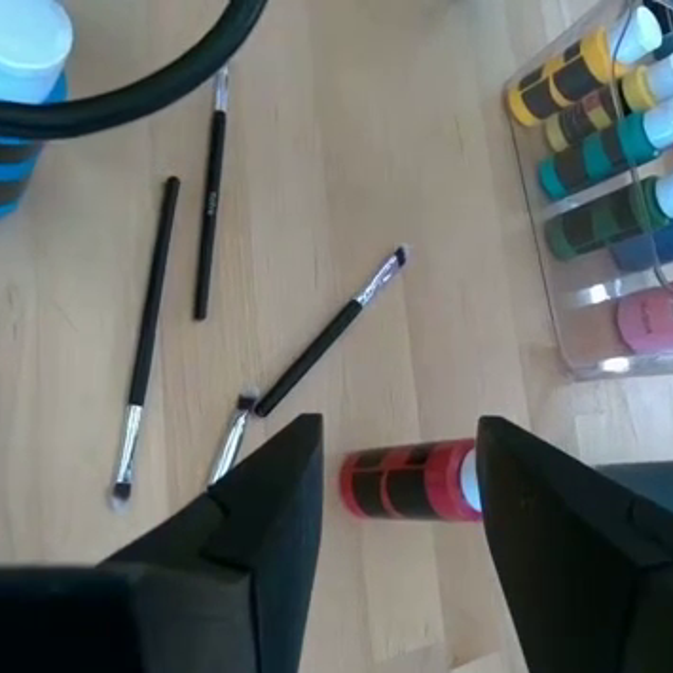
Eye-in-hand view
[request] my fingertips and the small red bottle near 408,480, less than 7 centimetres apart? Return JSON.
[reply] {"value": false}
